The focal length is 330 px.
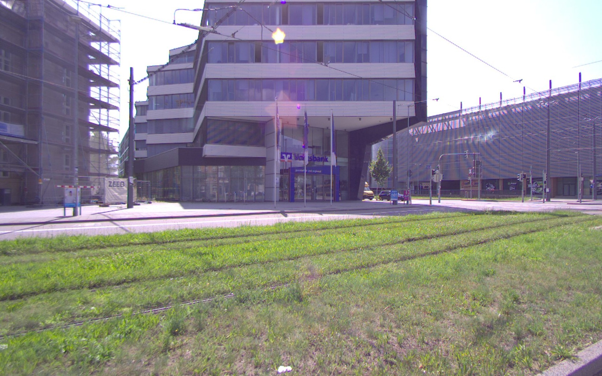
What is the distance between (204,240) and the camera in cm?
869

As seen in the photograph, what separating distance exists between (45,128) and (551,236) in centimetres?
3112

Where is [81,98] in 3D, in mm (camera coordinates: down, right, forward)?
(-7248, -18551, 28430)

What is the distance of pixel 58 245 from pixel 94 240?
0.75 metres

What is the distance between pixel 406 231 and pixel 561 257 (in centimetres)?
393

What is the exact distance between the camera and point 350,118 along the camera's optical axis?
3479cm

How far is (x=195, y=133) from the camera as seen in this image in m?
44.5

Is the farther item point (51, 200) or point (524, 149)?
point (524, 149)

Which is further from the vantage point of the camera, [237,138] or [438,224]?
[237,138]

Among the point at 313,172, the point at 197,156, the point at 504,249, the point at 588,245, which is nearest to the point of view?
the point at 504,249

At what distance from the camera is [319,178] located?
4509cm

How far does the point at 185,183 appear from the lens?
36272 millimetres

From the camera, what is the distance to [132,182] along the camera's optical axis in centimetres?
2657

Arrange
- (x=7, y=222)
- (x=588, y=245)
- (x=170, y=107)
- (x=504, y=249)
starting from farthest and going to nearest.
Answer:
(x=170, y=107)
(x=7, y=222)
(x=588, y=245)
(x=504, y=249)

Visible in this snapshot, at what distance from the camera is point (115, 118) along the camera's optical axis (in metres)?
31.1

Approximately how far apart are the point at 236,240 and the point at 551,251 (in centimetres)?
714

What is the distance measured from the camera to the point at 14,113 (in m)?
24.4

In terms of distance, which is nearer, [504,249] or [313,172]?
[504,249]

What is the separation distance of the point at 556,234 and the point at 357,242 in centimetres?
617

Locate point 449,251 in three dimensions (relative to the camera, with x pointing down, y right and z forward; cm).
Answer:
(130, 314, 696)

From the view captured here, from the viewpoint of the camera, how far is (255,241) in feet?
26.6

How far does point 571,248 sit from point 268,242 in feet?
22.8

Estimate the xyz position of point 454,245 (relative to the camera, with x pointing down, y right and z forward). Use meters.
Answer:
(1.37, 3.78, 8.12)
